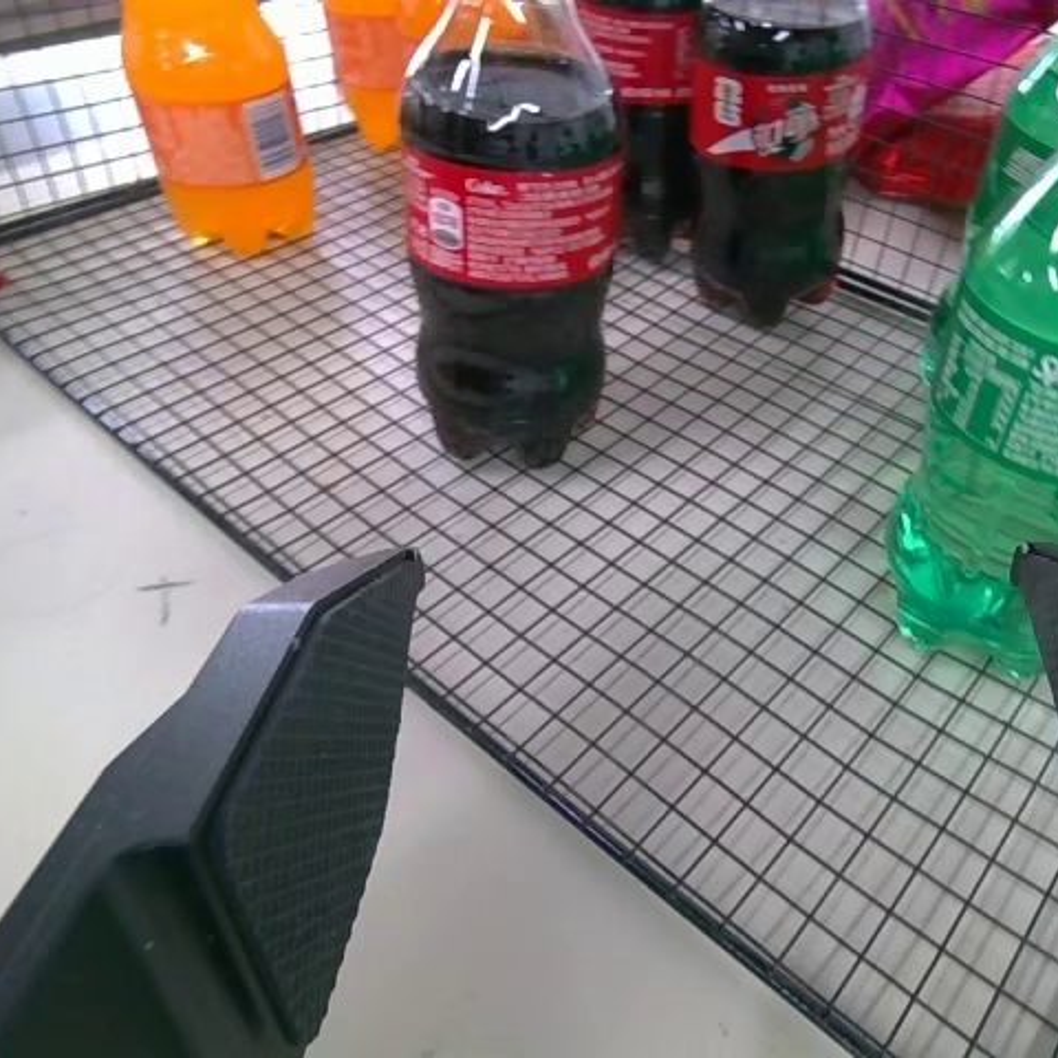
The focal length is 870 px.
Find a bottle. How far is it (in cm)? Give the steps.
Position in the image: (203, 65)
Edges: (148, 137), (294, 102)
Size in pixels = sqrt((294 - 148)^2 + (137 - 102)^2) = 150 px
Actual size ≈ 5.8 cm
Depth = focal length * actual size / size in pixels = 870 * 5.8 / 150 = 33.6 cm
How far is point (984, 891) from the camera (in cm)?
19.5
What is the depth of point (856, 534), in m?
0.276
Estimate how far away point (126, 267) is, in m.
0.372
